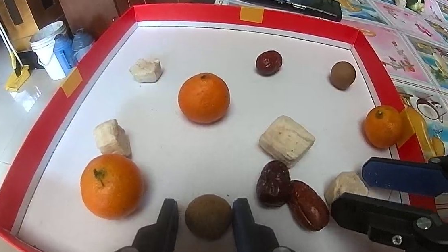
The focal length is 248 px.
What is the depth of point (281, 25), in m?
0.240
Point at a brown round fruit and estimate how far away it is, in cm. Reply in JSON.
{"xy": [208, 216], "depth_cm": 11.2}
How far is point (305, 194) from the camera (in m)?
0.123
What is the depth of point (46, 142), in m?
0.153
